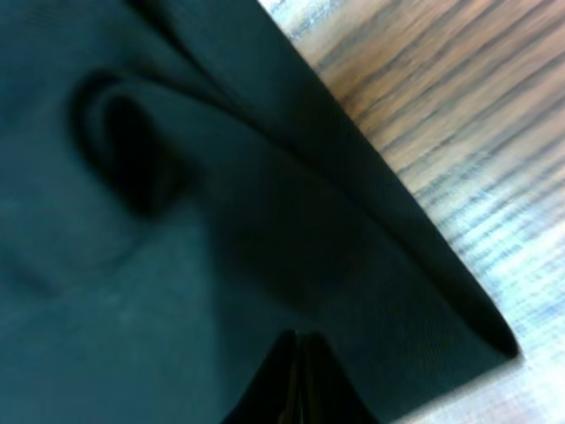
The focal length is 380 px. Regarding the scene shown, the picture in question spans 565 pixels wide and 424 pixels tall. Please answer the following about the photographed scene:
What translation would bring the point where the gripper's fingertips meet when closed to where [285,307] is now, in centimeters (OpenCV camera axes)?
(-0.3, -0.6, 1.8)

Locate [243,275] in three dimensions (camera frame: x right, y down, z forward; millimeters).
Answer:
(-11, 18, 111)

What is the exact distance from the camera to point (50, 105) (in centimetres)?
9.9

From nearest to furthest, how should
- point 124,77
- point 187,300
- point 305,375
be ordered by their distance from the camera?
point 305,375 < point 124,77 < point 187,300

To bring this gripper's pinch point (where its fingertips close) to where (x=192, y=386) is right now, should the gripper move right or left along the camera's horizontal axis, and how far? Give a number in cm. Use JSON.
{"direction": "left", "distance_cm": 3.4}

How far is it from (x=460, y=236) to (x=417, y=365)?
4.4cm

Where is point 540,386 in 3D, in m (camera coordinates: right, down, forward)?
(0.080, 0.054, 0.113)

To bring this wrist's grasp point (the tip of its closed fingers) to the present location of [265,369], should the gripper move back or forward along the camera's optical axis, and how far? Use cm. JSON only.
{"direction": "back", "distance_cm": 2.4}

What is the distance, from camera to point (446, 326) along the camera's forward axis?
10.9cm

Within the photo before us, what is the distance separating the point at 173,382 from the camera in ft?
0.42

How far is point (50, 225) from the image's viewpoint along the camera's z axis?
11.2 cm

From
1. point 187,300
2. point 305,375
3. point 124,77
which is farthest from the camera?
point 187,300

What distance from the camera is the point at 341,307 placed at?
0.11 metres

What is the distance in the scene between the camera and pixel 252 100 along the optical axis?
0.09 meters

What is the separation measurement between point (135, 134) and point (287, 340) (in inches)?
2.48

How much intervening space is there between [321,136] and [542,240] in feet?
0.21

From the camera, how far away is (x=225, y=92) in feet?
0.31

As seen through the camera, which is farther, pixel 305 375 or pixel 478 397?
pixel 478 397

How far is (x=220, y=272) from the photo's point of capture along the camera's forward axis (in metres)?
0.11

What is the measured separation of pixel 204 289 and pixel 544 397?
0.363ft

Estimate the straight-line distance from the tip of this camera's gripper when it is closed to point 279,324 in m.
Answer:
0.02

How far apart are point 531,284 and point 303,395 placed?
2.91 inches

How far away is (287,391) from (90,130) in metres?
0.08

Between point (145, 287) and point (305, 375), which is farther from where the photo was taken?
point (145, 287)

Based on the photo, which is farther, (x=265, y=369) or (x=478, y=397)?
(x=478, y=397)

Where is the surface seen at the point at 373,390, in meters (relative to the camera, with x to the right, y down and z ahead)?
(0.029, 0.057, 0.121)

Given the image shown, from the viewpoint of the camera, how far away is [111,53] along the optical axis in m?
0.09
